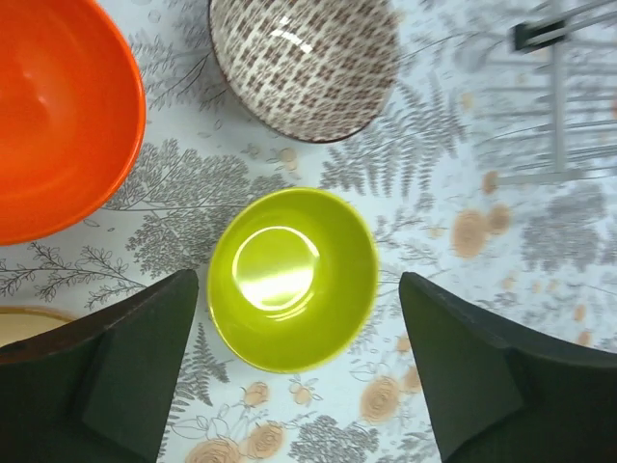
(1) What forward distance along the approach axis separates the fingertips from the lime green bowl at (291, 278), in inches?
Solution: 2.8 inches
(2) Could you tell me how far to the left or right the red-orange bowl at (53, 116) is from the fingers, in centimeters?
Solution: Left 11.2 centimeters
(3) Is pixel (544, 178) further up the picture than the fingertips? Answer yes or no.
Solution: Yes
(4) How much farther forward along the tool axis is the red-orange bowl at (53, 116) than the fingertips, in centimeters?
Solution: 6.8 centimeters
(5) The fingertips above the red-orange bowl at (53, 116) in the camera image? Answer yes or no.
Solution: No
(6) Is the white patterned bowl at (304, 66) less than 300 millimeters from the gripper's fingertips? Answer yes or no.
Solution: Yes
